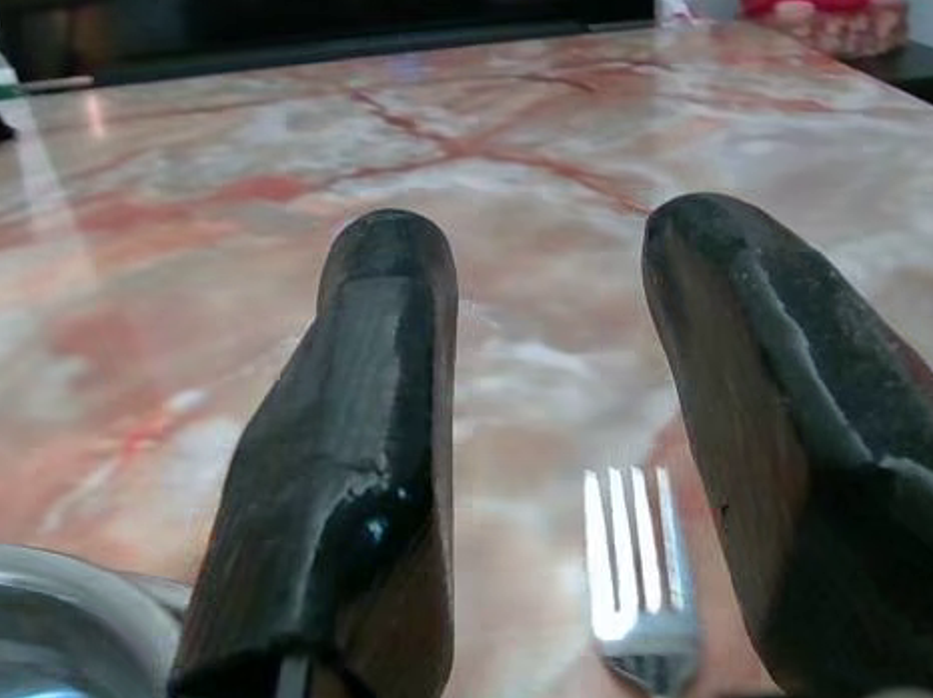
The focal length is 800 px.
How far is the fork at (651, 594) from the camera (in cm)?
18.8
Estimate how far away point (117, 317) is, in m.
0.34
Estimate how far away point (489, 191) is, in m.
0.43
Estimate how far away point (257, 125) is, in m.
0.61
